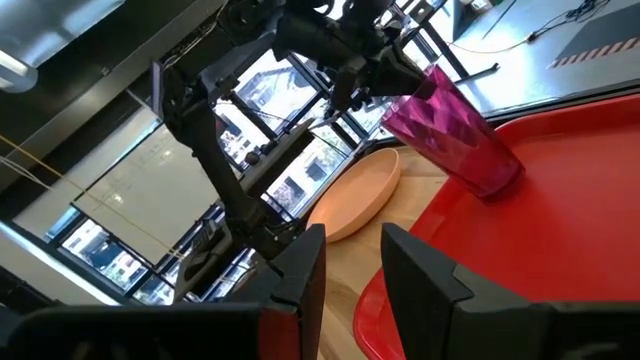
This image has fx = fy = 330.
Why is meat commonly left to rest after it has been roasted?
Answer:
Meat is commonly rested after roasting so that it retains more of its juices when it is carved.
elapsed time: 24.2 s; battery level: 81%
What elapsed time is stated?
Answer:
The stated elapsed time is 24.2 s.
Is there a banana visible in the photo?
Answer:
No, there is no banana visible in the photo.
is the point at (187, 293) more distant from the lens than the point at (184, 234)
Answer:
No.
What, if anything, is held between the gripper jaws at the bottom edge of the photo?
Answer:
The gripper jaws at the bottom edge of the photo are open and hold nothing.
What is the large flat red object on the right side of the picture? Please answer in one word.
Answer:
Tray
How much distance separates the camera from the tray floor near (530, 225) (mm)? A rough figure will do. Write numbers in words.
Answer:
Three hundred twenty-two millimetres.
